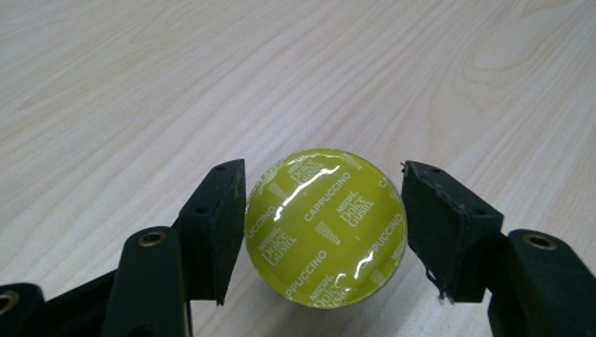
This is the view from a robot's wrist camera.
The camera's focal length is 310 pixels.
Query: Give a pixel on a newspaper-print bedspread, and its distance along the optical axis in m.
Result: I don't see the newspaper-print bedspread anywhere in the frame.
Query: I want the one farther from the camera, the spot at [595, 166] or the spot at [420, 197].
Result: Looking at the spot at [595, 166] and the spot at [420, 197], the one further back is the spot at [595, 166].
Query: is there a yellow-green coffee capsule here
Result: Yes.
